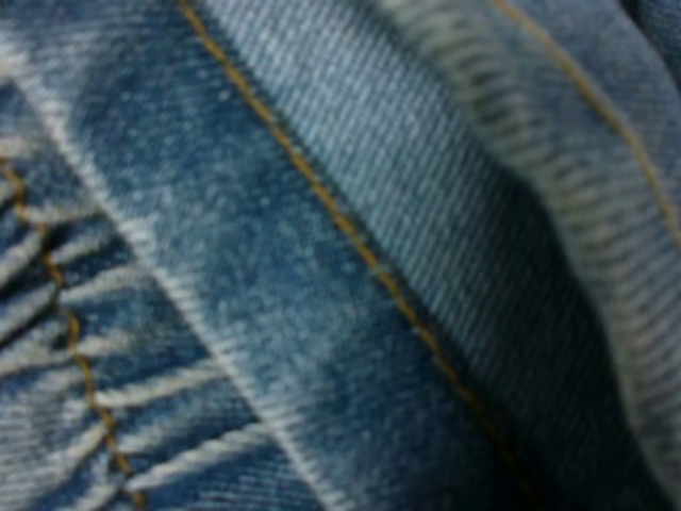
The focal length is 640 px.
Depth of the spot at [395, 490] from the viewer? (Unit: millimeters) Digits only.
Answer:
81
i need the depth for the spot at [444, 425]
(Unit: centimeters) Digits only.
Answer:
8.1
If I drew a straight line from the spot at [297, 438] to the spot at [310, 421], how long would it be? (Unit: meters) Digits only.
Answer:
0.003
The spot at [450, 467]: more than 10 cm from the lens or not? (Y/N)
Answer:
N
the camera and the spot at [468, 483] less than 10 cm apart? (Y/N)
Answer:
Y
